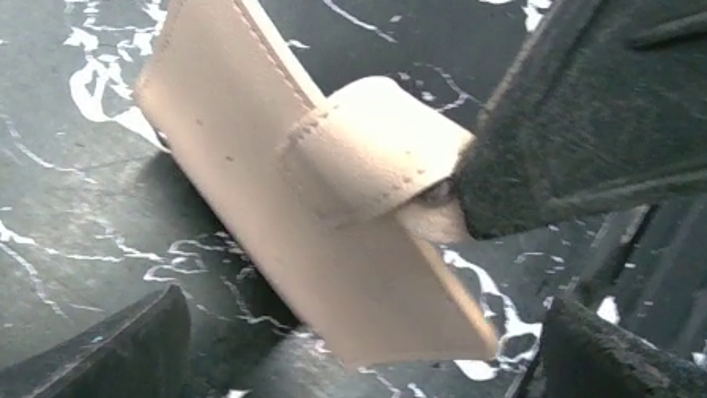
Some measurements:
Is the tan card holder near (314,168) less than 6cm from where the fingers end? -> yes
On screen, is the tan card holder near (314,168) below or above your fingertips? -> above
